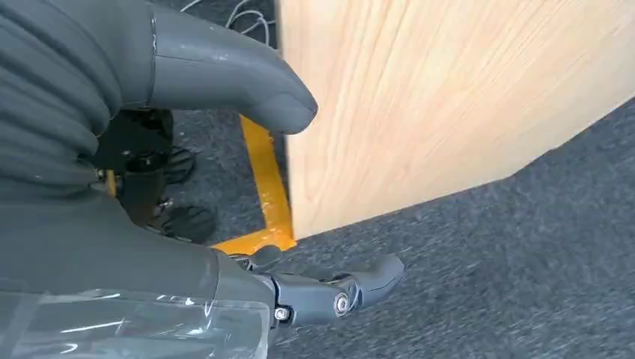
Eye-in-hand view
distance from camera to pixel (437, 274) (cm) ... 79
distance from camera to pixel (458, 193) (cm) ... 88
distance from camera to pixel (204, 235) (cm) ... 72
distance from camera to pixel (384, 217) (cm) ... 82
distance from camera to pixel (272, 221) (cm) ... 76
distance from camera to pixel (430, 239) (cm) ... 82
